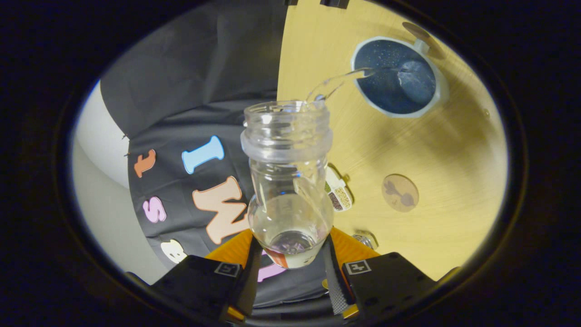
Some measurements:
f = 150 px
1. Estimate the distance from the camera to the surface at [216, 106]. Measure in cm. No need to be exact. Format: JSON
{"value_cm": 82}
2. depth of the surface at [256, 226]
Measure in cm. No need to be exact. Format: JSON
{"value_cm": 10}
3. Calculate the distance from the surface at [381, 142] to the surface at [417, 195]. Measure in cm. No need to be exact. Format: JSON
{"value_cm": 12}
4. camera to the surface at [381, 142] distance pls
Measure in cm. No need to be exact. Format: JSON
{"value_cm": 22}
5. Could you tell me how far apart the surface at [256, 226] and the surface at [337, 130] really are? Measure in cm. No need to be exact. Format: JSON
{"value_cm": 30}
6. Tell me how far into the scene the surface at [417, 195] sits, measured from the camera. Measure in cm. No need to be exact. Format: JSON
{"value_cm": 18}
